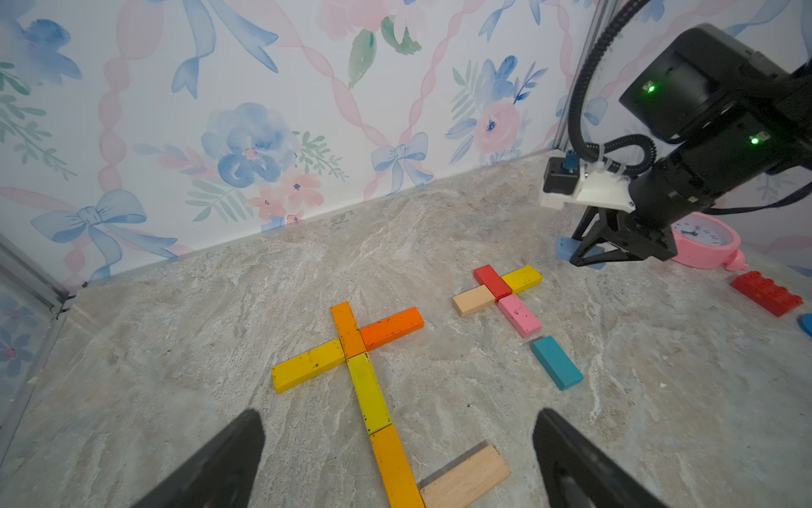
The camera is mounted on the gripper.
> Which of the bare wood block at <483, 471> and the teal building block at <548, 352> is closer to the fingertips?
Go with the bare wood block.
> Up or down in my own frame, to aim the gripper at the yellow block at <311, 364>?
In the gripper's own frame, the vertical direction toward the yellow block at <311, 364> is down.
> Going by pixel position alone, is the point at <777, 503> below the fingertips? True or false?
True.
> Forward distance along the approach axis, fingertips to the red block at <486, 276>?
Still 33.7 centimeters.
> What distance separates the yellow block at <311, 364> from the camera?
Depth: 36.5 centimeters.
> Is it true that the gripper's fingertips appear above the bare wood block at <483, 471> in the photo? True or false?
True.
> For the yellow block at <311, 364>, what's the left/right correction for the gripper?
Roughly 11.4 centimeters left for the yellow block at <311, 364>.
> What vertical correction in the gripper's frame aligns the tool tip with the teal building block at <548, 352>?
The up/down offset of the teal building block at <548, 352> from the tool axis, in the tool frame, is 18.1 centimeters down.
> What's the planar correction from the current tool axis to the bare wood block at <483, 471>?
The alignment correction needed for the bare wood block at <483, 471> in the gripper's frame is 8.3 centimeters right and 21.8 centimeters down.
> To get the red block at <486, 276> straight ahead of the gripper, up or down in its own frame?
For pointing at the red block at <486, 276>, the required vertical shift in the gripper frame is down.
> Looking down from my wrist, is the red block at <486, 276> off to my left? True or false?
False
